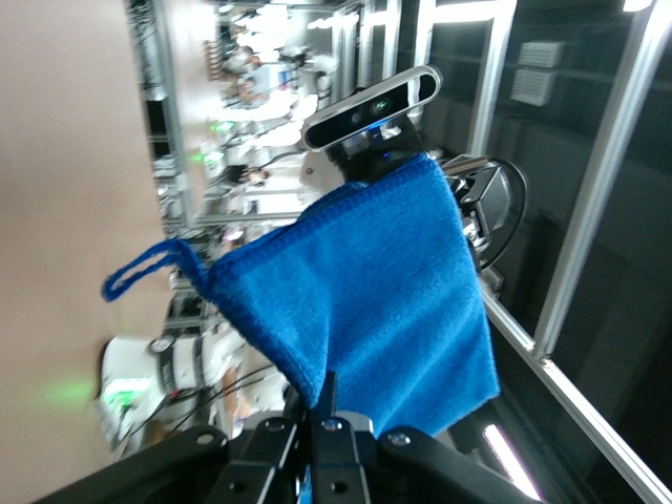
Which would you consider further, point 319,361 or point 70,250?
point 70,250

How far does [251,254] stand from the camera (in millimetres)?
138

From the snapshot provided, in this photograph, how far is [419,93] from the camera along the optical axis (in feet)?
1.018

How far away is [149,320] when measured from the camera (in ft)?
3.976

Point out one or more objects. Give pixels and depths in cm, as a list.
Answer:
- cloth (366, 306): 16.9 cm

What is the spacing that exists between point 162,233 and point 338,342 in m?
1.433

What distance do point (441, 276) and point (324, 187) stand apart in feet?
0.729

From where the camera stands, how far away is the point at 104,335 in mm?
881

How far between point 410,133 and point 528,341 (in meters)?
1.089

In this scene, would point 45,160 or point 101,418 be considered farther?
point 101,418

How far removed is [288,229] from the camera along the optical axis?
0.500ft

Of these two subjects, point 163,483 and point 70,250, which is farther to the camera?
point 70,250

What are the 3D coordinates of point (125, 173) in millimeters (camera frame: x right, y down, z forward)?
(-577, -223, 1092)

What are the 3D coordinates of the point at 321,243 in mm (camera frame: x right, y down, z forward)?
(-7, -5, 155)

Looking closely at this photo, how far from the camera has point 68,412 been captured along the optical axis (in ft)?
2.313

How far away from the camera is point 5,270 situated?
563 mm

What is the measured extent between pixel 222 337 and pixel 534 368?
0.896 m

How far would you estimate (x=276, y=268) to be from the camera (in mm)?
142
